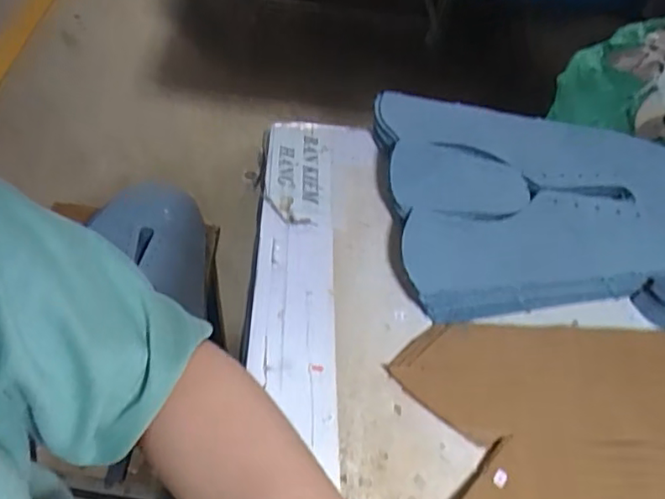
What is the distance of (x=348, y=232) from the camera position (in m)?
0.475

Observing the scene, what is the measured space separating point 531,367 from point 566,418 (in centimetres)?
3.4

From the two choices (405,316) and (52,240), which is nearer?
(52,240)

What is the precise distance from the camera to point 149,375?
0.929 ft

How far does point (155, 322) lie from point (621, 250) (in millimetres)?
348

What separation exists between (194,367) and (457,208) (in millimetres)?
257

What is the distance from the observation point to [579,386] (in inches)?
15.86

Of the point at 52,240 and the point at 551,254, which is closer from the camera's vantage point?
the point at 52,240

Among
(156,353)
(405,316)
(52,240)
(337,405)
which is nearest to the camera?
(52,240)

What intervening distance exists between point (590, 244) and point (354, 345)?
0.641 ft

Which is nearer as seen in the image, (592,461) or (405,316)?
(592,461)

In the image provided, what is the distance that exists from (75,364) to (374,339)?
21.6 centimetres

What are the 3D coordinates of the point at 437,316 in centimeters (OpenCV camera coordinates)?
(6.8, 4.5, 42.9)

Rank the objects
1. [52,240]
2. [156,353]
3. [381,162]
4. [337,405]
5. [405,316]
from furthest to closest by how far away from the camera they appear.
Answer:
[381,162] > [405,316] > [337,405] > [156,353] > [52,240]

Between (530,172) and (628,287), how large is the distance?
112 mm

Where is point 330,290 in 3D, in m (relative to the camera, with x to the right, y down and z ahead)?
(-0.004, 0.028, 0.436)

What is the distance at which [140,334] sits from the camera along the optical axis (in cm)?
27.8

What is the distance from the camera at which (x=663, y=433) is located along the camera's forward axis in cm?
39.7

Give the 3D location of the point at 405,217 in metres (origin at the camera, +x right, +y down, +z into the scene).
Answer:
(0.053, -0.025, 0.470)

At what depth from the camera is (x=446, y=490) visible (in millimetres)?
360

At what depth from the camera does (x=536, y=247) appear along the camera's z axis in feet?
1.521

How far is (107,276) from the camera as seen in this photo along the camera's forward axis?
275mm

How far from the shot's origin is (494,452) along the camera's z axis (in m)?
0.373
